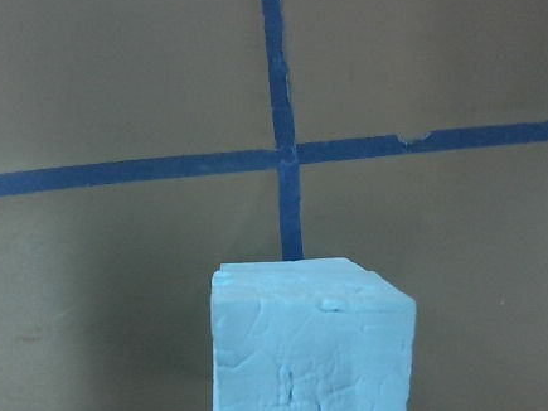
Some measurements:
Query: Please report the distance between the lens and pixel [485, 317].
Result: 0.289 m
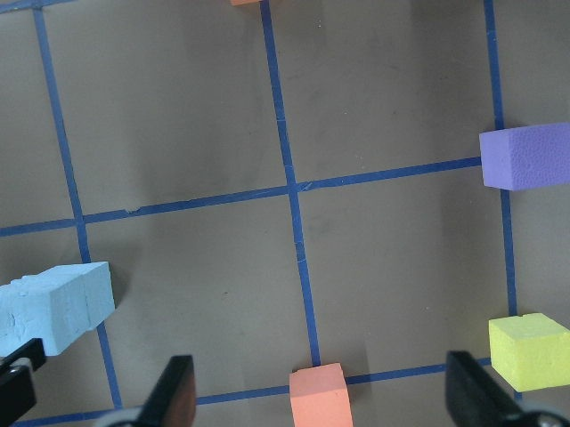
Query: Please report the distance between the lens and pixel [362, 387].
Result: 0.497 m
